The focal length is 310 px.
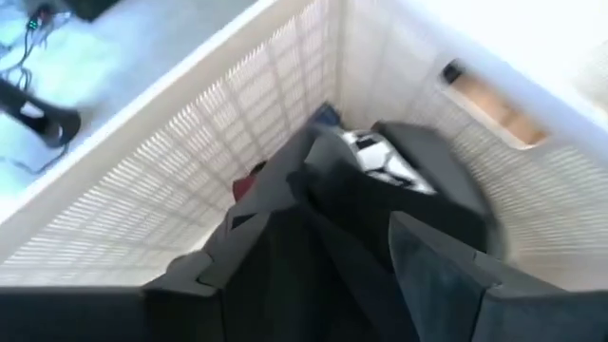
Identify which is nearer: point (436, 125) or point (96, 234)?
point (96, 234)

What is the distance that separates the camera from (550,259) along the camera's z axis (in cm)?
26.3

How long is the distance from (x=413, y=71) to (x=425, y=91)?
19 mm

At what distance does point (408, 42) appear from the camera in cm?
22.3

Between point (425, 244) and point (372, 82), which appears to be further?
point (372, 82)

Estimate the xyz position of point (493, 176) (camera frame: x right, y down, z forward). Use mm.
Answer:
(155, 2, 252)

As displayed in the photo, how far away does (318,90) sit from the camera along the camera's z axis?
324 millimetres

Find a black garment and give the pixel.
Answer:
(332, 199)

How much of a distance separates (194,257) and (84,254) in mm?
216

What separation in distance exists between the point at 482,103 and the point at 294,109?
17.1 cm

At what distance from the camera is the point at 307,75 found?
0.949ft

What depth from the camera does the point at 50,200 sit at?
0.18 meters

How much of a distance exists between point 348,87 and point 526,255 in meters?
0.24

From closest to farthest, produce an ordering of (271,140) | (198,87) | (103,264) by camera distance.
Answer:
(198,87) → (103,264) → (271,140)

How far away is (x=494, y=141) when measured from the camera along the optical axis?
22.7cm

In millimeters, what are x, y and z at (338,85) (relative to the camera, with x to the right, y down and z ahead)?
(35, -97, 335)

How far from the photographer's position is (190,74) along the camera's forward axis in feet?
0.63

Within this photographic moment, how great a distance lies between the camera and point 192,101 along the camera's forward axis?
20.8 cm
